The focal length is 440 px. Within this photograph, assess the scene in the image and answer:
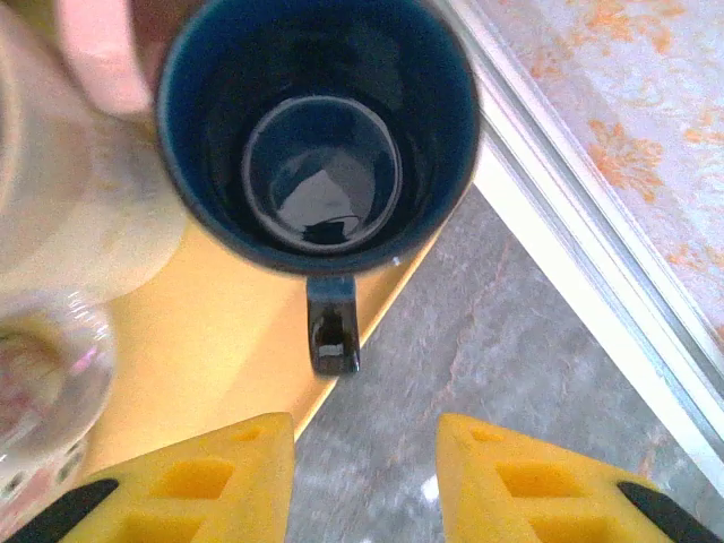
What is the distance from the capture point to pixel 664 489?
227mm

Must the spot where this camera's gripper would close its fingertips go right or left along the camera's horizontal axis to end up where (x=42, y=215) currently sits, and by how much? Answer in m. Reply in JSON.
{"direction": "left", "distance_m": 0.072}

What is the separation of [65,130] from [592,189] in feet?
0.873

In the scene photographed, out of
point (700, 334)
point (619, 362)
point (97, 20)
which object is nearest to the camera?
point (97, 20)

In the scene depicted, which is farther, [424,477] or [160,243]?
[424,477]

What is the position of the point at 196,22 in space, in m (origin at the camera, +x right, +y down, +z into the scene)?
(-0.039, -0.057, 0.102)

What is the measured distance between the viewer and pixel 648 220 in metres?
0.266

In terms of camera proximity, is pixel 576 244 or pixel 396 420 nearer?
pixel 396 420

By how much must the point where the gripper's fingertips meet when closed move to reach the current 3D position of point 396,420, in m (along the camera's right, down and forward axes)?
(0.014, 0.038, 0.118)

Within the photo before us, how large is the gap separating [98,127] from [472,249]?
0.524 ft

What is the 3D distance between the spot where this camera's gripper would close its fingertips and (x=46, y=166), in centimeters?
9.1

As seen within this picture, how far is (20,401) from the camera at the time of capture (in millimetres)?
132

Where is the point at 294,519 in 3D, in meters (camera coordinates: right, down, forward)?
(-0.034, 0.118, 0.206)

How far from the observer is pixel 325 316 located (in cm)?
12.7

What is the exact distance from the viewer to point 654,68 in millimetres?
198

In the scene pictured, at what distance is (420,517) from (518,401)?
2.91 inches

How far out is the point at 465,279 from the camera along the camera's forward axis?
21.5 centimetres

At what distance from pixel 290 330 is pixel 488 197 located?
116 millimetres

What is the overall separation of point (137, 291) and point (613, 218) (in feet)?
0.888

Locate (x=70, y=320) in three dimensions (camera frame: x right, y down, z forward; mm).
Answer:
(-104, 19, 154)

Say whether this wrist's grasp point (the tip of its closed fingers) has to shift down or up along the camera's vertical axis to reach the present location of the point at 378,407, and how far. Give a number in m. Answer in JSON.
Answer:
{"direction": "down", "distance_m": 0.031}

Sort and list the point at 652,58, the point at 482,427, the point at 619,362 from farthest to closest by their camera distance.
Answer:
1. the point at 619,362
2. the point at 652,58
3. the point at 482,427

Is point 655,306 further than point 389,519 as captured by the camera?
Yes

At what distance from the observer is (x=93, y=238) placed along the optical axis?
4.73 inches

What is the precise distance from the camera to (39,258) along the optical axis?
0.330 feet

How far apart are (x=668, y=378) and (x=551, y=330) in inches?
3.34

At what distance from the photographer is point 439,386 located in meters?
0.214
